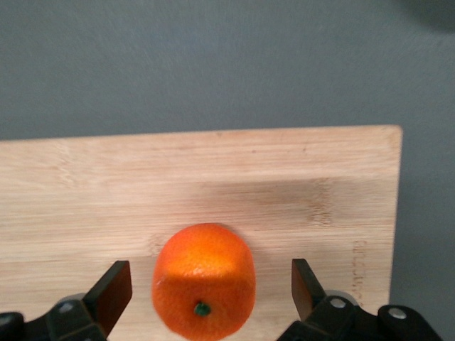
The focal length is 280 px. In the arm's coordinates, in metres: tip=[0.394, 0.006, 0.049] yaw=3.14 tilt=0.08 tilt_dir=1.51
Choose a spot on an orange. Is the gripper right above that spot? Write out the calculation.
Orange: at (204, 277)
Going straight down, the gripper lands at: (212, 277)
Offset right in the image ≈ -0.004 m
Offset up in the image ≈ 0.004 m
Image right, in the arm's axes = (cos(yaw), sin(yaw)) = (cos(3.14), sin(3.14)) = (-1.000, 0.002)
Image up, in the arm's axes = (-sin(yaw), cos(yaw)) = (-0.002, -1.000)
Move = offset right × image right + offset up × image up = -0.004 × (-1.000, 0.002) + 0.004 × (-0.002, -1.000) = (0.004, -0.004) m
New position = tip + move = (0.394, 0.006) + (0.004, -0.004) = (0.398, 0.002) m
Length of the move = √(0.004² + (-0.004)²) = 0.006 m
Lined up (within 0.02 m)? 0.006 < 0.02, so yes
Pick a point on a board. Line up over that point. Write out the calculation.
Board: at (308, 193)
Going straight down, the gripper lands at: (212, 277)
Offset right in the image ≈ 0.068 m
Offset up in the image ≈ 0.040 m
Image right, in the arm's axes = (cos(yaw), sin(yaw)) = (cos(3.14), sin(3.14)) = (-1.000, 0.002)
Image up, in the arm's axes = (-sin(yaw), cos(yaw)) = (-0.002, -1.000)
Move = offset right × image right + offset up × image up = 0.068 × (-1.000, 0.002) + 0.040 × (-0.002, -1.000) = (-0.068, -0.040) m
New position = tip + move = (0.394, 0.006) + (-0.068, -0.040) = (0.326, -0.034) m
Length of the move = √((-0.068)² + (-0.040)²) = 0.079 m
Lined up already (within 0.02 m)? 0.079 ≥ 0.02, so no
